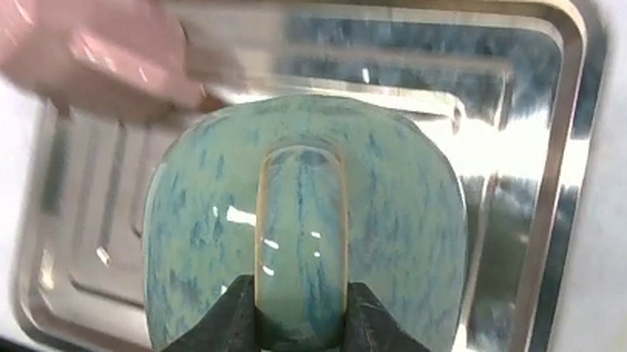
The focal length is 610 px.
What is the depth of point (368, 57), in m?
0.34
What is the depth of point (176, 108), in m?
0.39
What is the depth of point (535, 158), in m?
0.30
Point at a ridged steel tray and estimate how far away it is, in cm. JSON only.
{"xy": [490, 64], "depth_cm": 31.0}
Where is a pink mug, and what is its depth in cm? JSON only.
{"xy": [64, 30], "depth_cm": 30.7}
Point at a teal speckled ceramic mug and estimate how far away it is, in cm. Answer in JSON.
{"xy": [311, 195], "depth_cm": 12.9}
